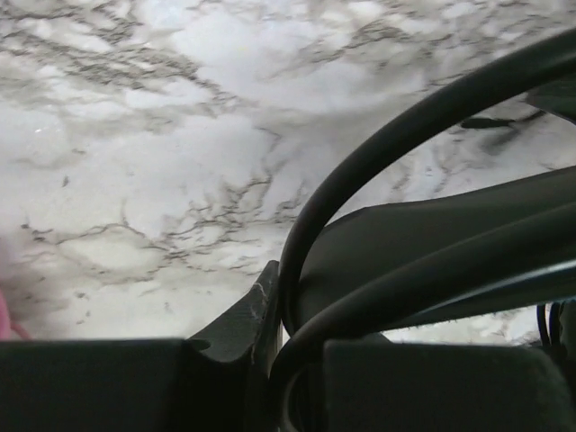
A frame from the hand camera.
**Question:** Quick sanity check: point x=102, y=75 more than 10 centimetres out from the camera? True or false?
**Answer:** true

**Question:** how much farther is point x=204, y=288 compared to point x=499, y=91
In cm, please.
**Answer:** 20.2 centimetres farther.

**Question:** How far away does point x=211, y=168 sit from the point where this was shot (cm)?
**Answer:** It's about 25.2 centimetres away.

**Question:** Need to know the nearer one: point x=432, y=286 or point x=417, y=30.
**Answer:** Point x=432, y=286 is closest.

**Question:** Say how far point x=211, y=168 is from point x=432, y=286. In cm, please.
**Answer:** Around 20.1 centimetres.

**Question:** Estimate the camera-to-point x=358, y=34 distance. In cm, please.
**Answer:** The camera is 24.4 centimetres from point x=358, y=34.

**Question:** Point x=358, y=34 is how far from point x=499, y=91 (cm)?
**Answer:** 18.9 centimetres

